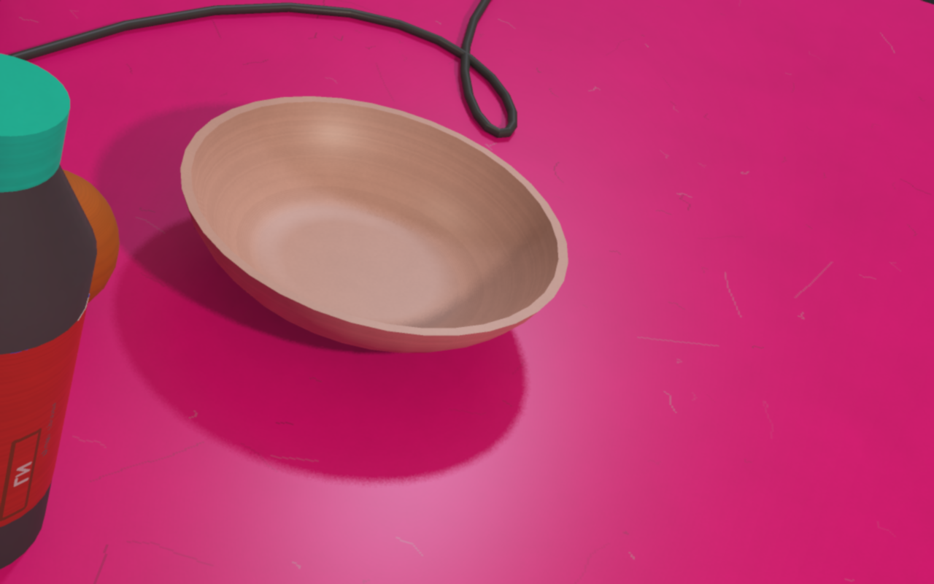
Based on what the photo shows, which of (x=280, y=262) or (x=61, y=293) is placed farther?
(x=280, y=262)

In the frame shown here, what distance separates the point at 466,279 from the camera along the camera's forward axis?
517 millimetres

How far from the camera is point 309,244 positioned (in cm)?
51.0

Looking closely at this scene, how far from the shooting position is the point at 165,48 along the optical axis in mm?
584

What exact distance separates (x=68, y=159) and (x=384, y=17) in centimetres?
16.6

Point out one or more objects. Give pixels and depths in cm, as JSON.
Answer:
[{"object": "bowl", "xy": [371, 223], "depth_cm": 52.8}]

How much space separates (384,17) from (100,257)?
0.231 meters

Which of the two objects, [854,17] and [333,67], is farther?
[854,17]

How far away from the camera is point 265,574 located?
40.5 centimetres

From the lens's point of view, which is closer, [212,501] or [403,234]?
[212,501]

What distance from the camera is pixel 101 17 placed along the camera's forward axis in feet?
1.929

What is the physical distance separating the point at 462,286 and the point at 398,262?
21 millimetres

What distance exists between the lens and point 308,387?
46.4 cm

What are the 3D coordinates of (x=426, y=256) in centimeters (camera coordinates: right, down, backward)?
(-1.2, -1.1, -52.2)

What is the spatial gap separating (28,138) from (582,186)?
295mm

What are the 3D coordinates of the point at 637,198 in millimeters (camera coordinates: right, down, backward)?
(59, -33, -595)

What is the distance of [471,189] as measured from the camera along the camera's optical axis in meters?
0.536

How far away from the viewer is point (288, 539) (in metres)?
0.416
